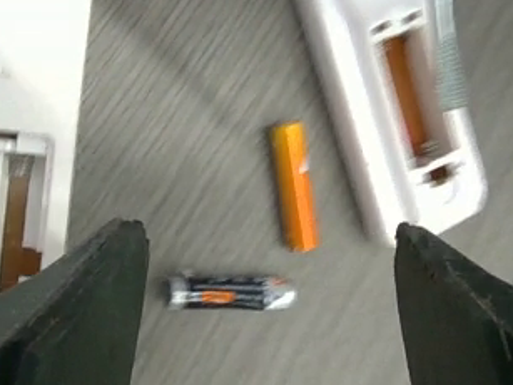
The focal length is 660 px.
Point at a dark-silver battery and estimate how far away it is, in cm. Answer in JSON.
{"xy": [231, 292], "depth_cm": 20.5}
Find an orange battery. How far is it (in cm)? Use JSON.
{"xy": [293, 188], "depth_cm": 21.6}
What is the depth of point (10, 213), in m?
0.17
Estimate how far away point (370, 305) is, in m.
0.24
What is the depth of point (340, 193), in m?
0.23
